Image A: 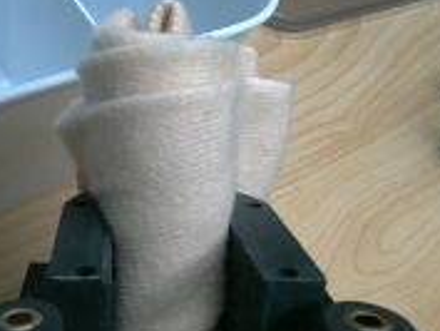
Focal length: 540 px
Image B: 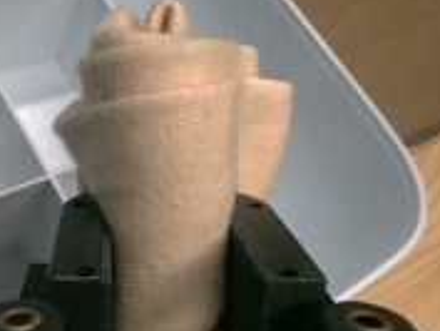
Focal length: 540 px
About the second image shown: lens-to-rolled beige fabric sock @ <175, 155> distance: 84 mm.
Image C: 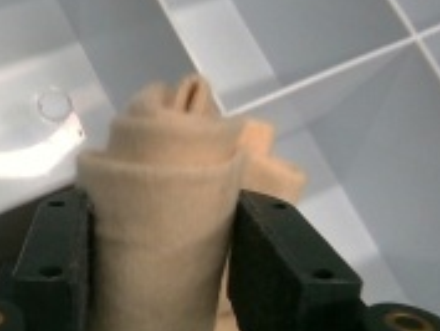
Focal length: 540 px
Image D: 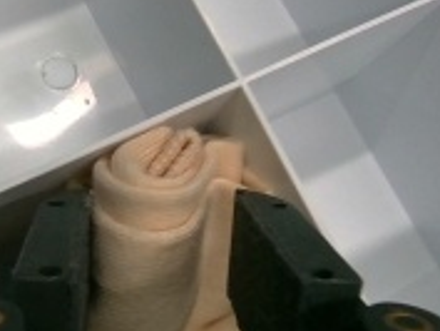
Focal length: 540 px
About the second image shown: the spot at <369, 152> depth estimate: 228 mm.
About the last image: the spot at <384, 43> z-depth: 152 mm.
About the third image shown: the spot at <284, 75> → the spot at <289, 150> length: 27 mm.
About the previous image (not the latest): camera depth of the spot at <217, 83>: 194 mm.
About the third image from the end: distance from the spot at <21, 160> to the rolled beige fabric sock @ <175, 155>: 109 mm.
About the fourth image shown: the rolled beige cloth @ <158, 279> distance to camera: 96 mm.
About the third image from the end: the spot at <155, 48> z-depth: 82 mm.
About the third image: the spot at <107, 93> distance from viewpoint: 174 mm.
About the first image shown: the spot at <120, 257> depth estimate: 88 mm.
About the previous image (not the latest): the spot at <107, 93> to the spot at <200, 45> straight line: 41 mm.
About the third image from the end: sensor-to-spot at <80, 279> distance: 71 mm.
